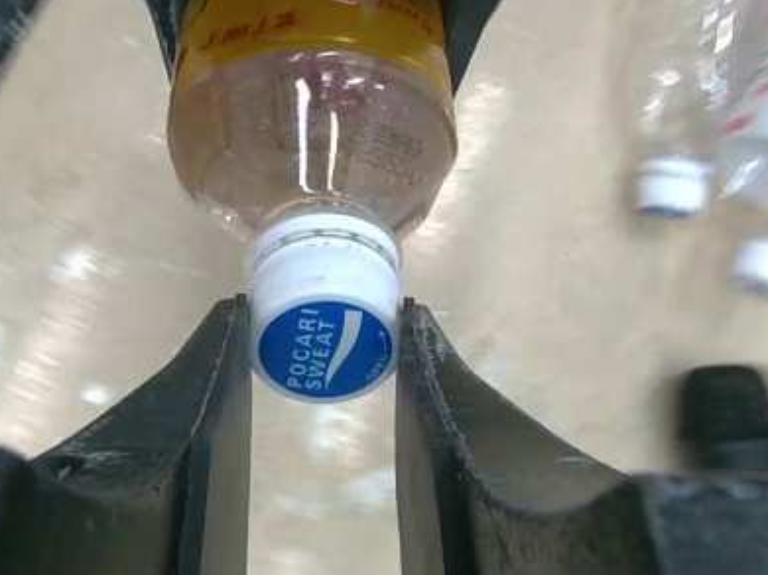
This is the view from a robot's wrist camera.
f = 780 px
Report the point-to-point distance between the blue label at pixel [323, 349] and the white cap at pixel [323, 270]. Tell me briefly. That's roughly 0.014 m.
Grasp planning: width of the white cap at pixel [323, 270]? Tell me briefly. About 0.027 m, judging by the image.
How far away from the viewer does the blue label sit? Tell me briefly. Depth: 0.140 m.
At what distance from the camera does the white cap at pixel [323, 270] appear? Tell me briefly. About 0.139 m from the camera.
